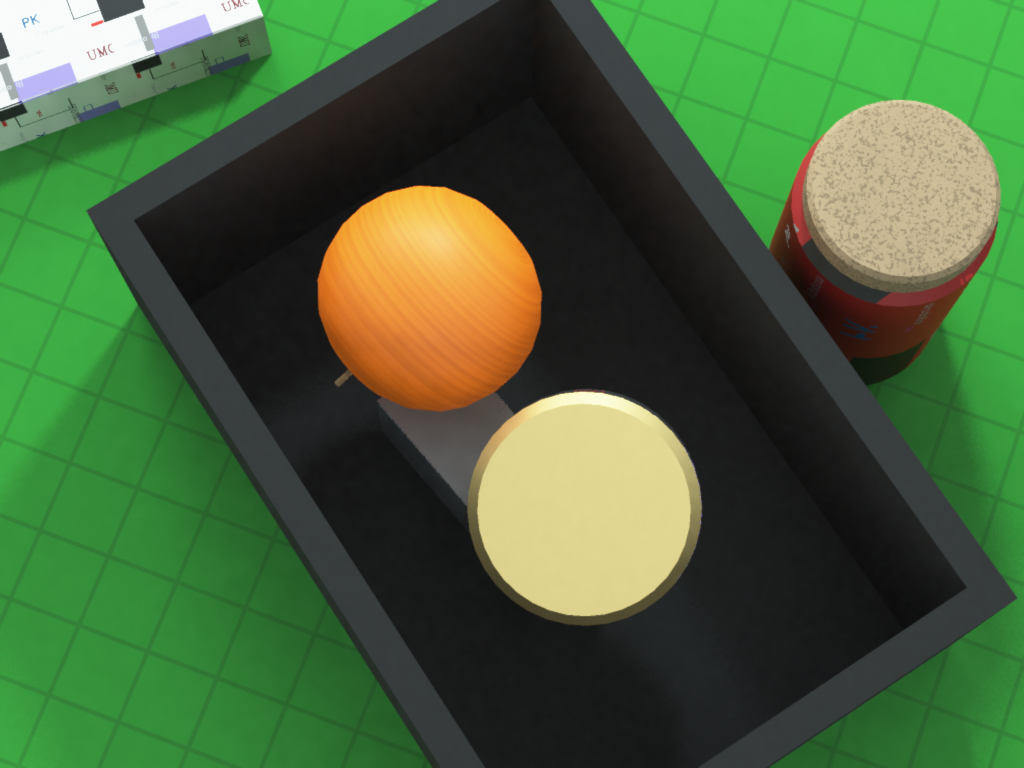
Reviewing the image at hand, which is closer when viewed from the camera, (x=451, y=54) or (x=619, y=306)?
(x=451, y=54)

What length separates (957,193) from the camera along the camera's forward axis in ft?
2.590

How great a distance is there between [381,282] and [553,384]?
0.147 m

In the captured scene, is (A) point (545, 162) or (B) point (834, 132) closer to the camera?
(B) point (834, 132)

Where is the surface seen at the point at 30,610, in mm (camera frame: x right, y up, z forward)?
(-193, -91, 893)

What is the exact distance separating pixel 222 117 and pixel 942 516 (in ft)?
1.174

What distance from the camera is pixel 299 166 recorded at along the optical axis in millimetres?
858

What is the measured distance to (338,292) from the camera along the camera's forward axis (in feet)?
2.617

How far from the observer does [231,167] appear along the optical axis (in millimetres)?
819

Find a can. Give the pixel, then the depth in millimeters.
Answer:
(585, 507), 802 millimeters

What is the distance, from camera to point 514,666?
885 mm

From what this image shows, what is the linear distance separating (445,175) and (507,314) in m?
0.157

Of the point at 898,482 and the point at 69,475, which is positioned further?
the point at 69,475

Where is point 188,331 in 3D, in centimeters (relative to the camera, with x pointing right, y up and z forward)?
(-11.6, 1.9, 79.8)

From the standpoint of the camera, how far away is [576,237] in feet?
3.052

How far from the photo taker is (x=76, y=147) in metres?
0.942

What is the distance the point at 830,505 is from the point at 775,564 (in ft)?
0.114

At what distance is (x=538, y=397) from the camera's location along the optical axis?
0.913 metres
